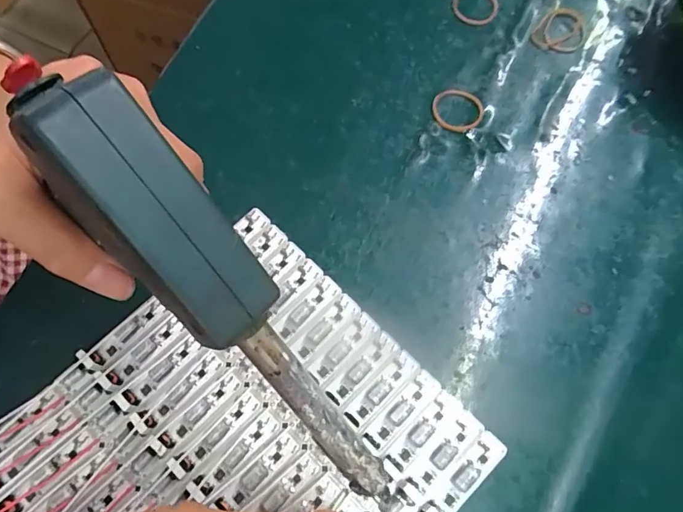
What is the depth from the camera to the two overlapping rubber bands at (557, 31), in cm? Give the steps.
Opposite edges: (530, 35), (584, 35)
Physical size parallel to the image plane: about 3.6 cm
Size in the image = 584 - 530 = 54 px
Focal length: about 480 px
Distance = focal length * physical size / size in the image = 480 * 3.6 / 54 = 32.0 cm
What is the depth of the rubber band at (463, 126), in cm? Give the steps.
Opposite edges: (430, 111), (485, 111)
Physical size parallel to the image plane: about 3.5 cm
Size in the image = 485 - 430 = 55 px
Distance = focal length * physical size / size in the image = 480 * 3.5 / 55 = 30.5 cm
